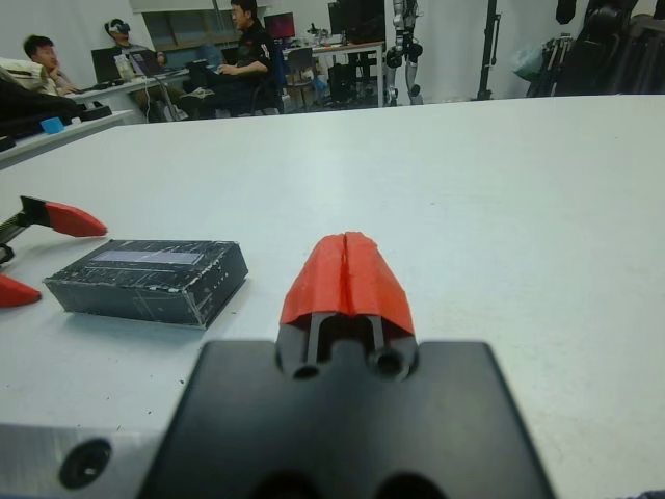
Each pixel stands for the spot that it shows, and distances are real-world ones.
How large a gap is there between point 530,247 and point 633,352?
87 millimetres

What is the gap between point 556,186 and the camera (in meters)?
0.271

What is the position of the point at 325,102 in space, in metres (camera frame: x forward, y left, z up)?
(2.805, 0.153, 1.510)

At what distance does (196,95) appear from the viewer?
80.62 inches

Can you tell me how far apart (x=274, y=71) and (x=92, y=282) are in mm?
2447

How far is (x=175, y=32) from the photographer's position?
2.681 meters

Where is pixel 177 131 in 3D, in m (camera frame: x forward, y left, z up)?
(0.639, 0.342, 0.285)

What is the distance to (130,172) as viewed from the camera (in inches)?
17.62

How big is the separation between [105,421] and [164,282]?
72mm

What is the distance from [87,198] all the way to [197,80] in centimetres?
216.6

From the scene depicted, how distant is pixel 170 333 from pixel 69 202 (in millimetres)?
329

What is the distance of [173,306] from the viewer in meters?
0.172

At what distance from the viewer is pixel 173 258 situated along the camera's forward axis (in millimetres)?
196

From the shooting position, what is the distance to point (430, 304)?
0.177m

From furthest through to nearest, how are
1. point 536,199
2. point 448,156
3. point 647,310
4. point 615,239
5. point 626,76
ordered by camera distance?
point 626,76 > point 448,156 > point 536,199 > point 615,239 > point 647,310

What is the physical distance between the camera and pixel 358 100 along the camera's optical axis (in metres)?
2.682

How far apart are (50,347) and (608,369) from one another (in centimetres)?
29.7

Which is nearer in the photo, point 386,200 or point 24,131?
point 386,200

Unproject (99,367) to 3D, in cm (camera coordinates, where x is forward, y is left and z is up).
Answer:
(16.8, 13.3, -5.4)

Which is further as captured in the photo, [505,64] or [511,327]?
[505,64]

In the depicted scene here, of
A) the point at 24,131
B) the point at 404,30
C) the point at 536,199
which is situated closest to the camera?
the point at 536,199

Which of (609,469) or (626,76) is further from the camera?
(626,76)

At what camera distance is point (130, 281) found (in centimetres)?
18.0
